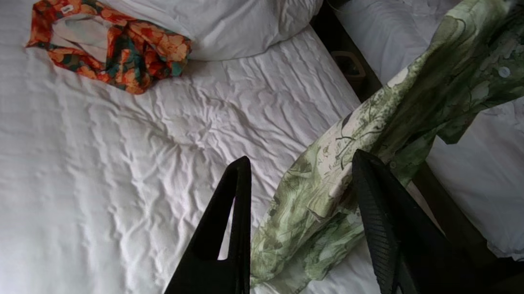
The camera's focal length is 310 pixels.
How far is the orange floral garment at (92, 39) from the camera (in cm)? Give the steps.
True size ~ 45.0 cm
Opposite edges: (32, 16), (180, 73)
Apparent size = sqrt((180 - 32)**2 + (73 - 16)**2) = 159 px
Distance from the camera = focal length * true size / apparent size = 310 * 45.0 / 159 = 87.7 cm
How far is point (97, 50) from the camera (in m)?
0.89
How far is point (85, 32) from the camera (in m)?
0.89
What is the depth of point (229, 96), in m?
1.01
